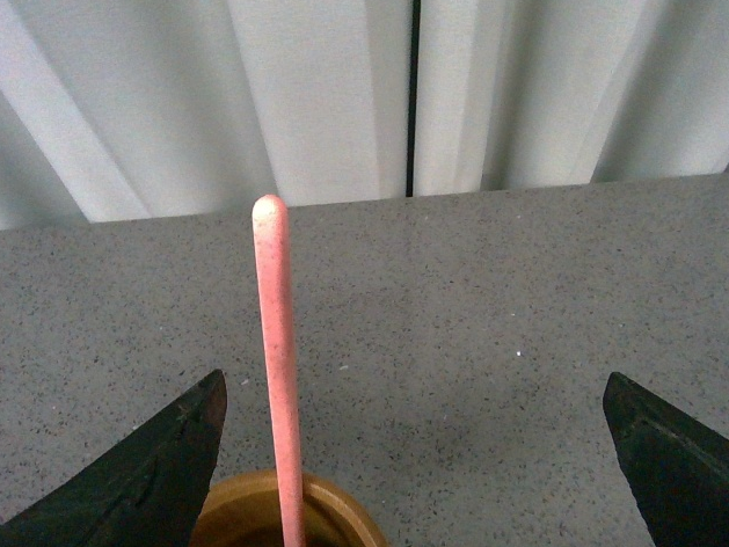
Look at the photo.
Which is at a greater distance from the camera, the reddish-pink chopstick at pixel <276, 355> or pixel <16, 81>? Pixel <16, 81>
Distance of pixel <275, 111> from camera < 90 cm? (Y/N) Y
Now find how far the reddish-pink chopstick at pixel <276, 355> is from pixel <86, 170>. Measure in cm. Roughly 38.3 cm
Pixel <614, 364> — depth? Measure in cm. Roughly 30.1 cm
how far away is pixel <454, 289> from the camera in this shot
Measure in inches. Roughly 14.0 in
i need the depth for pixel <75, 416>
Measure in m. Roughly 0.298 m
